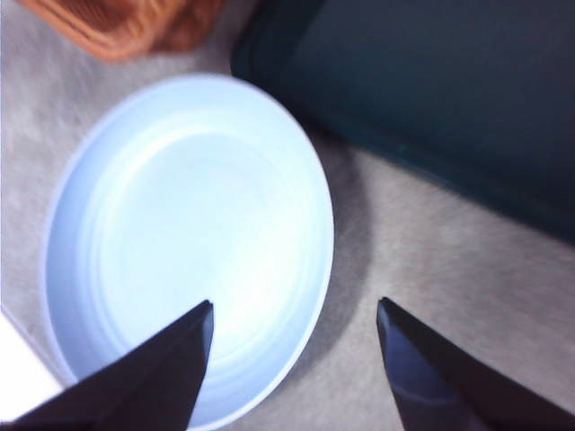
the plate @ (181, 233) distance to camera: 26.1 centimetres
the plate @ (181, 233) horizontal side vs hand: left
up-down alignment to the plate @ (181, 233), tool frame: down 3.4 centimetres
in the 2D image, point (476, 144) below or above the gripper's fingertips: above
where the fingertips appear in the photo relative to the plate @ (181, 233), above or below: below
